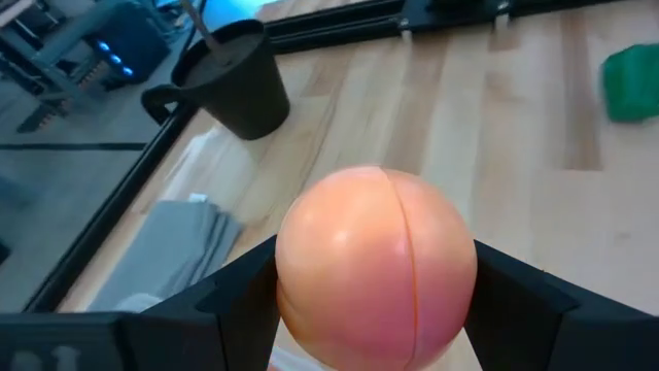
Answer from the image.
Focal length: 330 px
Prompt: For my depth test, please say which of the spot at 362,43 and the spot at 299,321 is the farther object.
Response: The spot at 362,43.

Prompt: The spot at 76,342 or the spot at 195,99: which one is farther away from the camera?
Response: The spot at 195,99.

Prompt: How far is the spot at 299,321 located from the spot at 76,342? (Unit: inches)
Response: 1.9 inches.

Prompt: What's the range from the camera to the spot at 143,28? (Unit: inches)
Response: 125.9 inches.

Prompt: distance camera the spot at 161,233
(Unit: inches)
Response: 13.9 inches.

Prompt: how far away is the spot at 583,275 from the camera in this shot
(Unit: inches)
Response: 8.1 inches.

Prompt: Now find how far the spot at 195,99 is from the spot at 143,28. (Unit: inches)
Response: 142.1 inches.

